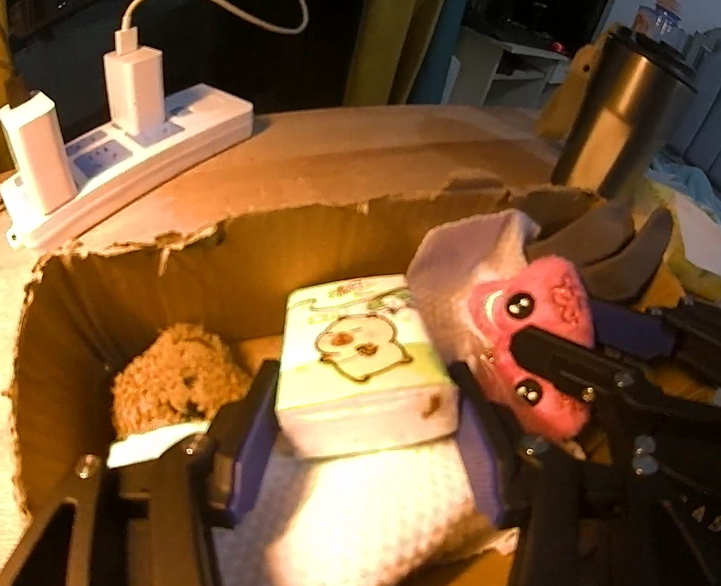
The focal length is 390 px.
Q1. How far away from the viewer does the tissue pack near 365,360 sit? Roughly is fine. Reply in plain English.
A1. Depth: 101mm.

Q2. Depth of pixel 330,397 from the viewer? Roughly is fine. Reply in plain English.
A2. The camera is 91mm from pixel 330,397.

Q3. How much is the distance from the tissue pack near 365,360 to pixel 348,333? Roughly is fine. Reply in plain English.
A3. They're about 14mm apart.

